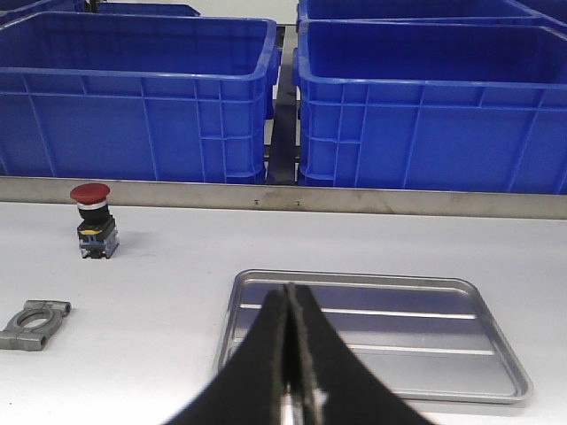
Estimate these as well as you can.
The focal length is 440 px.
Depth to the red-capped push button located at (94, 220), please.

Looks like 466 millimetres.

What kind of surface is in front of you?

It is a plain white, flat work surface.

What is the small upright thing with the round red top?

It looks like a push button with a red cap and a dark body.

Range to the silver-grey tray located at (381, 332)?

Approximately 382 millimetres.

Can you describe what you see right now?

I see a white work surface with a shallow grey tray, a red-topped dark object and a small grey part with a ring shape, with blue bins behind them and a dark blurred shape in the foreground.

